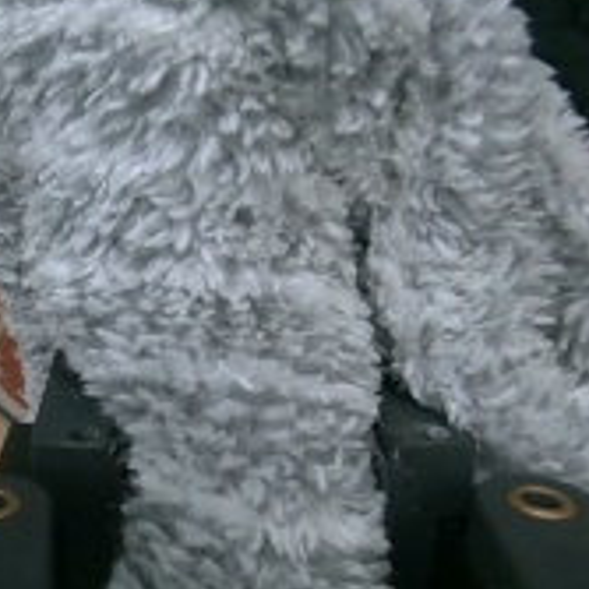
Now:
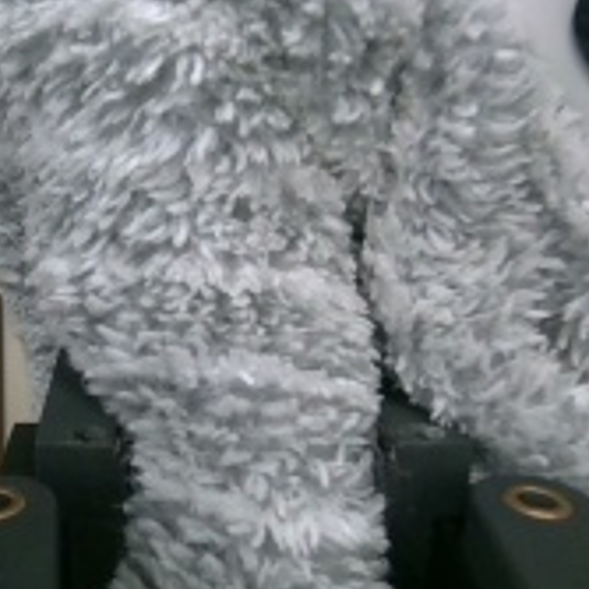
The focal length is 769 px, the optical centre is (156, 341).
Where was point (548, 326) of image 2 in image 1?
moved
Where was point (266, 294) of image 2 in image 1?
moved
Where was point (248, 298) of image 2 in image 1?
moved
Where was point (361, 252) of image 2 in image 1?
moved
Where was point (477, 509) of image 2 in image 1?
on the gripper
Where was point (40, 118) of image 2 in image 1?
moved
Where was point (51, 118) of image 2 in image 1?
moved
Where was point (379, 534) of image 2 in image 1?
moved
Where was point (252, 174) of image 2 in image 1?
moved
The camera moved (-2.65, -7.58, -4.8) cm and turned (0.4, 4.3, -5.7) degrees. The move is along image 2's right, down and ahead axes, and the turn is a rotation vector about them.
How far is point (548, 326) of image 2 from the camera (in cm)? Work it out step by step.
Same point in image 1: it moved, so can't triangulate
Estimated depth: about 8.2 cm
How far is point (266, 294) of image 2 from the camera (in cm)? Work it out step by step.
Same point in image 1: it moved, so can't triangulate
Estimated depth: about 7.7 cm
